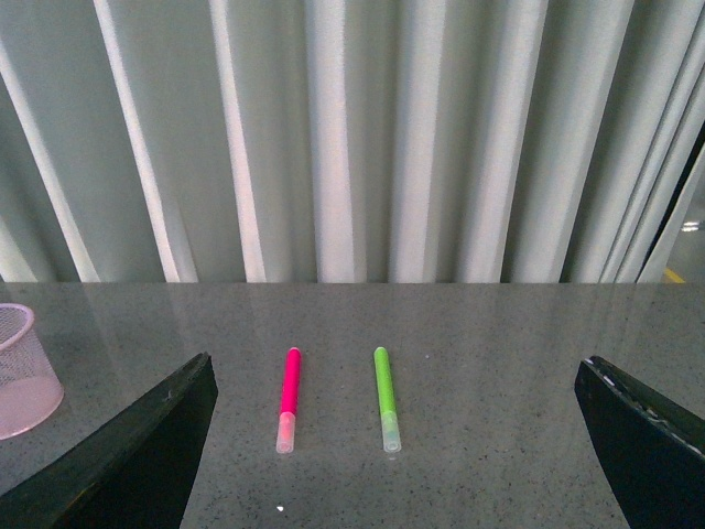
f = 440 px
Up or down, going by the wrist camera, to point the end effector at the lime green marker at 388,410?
Down

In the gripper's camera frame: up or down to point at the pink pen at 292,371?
Down

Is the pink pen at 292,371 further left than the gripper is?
Yes

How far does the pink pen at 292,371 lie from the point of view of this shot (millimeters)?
476 mm

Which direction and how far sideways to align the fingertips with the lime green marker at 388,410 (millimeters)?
26 mm to the right

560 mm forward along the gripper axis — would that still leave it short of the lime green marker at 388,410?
No

